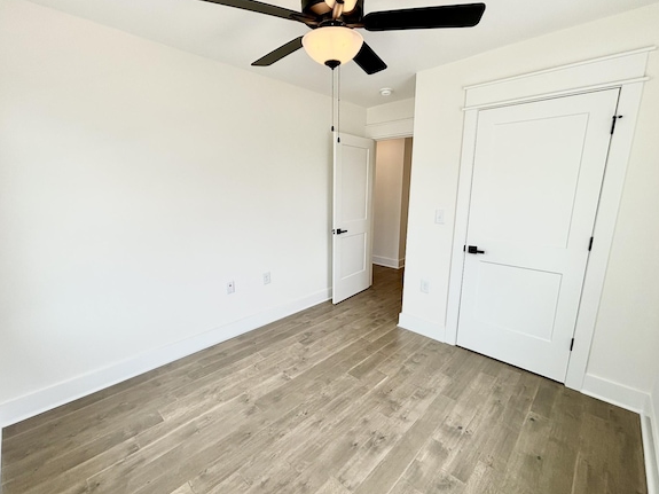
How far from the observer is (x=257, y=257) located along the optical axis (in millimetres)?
2955

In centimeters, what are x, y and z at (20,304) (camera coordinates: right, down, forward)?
(-184, 34, 180)

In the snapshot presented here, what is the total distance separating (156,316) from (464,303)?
253 centimetres

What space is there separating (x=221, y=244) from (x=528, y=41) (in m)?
2.77

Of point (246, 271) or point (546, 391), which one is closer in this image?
point (546, 391)

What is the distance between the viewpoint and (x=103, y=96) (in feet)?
6.38

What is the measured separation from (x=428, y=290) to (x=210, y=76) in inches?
103

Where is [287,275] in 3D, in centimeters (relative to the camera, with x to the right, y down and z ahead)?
(-46, 31, 326)

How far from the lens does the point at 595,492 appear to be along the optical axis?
140 centimetres

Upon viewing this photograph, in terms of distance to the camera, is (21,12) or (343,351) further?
(343,351)

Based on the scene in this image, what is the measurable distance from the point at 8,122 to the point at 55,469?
1865mm

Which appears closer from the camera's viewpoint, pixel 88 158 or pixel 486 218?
pixel 88 158

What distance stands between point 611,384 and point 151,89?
373 cm

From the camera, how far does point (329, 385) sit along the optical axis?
2163 millimetres

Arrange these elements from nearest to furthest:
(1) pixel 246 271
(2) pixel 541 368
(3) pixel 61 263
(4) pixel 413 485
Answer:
1. (4) pixel 413 485
2. (3) pixel 61 263
3. (2) pixel 541 368
4. (1) pixel 246 271

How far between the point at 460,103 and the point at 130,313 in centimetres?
301

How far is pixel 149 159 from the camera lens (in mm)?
2183

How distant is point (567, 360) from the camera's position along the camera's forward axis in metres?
2.12

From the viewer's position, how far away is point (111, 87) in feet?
6.47

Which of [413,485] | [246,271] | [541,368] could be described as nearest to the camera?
[413,485]

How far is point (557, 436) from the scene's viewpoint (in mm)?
1719

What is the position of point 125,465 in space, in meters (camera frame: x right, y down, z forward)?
(-1.05, 1.13, 1.55)

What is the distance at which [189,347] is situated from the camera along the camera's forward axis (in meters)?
2.55
